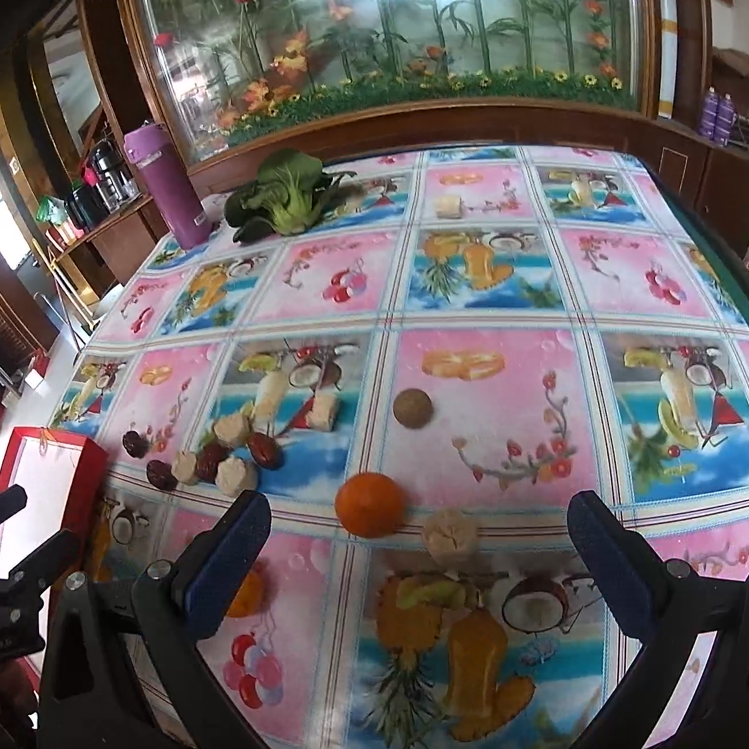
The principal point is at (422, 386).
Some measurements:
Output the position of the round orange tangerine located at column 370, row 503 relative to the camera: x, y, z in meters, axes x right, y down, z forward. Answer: (-0.023, 0.054, 0.163)
